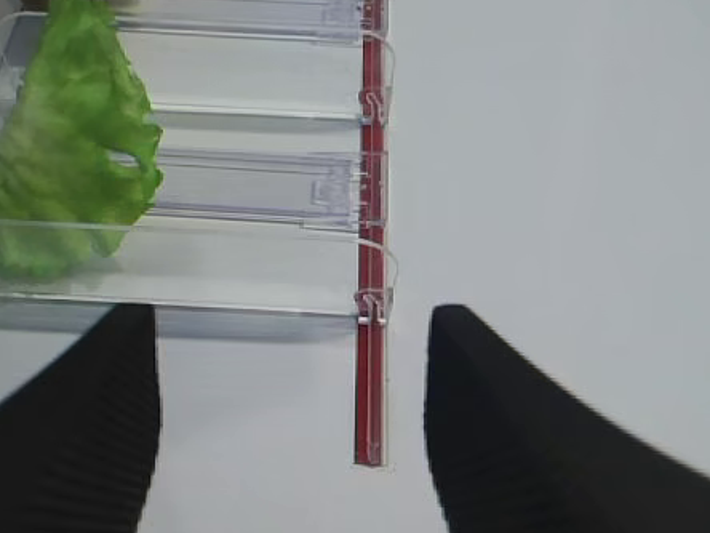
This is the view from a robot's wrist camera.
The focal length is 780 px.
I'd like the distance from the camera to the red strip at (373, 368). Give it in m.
0.299 m.
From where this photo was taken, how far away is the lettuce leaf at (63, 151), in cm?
29.2 cm.
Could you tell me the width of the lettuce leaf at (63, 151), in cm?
6.3 cm.
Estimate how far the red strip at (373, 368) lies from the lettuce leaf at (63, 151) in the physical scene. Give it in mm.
143 mm.
